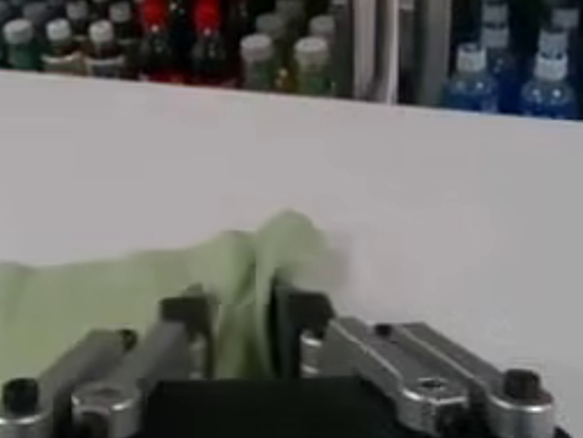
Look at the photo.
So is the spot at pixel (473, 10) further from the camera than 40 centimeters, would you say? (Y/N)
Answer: Y
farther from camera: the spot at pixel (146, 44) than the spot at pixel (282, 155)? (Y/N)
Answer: Y
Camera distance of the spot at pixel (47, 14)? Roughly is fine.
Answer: I'd say 105 centimeters.
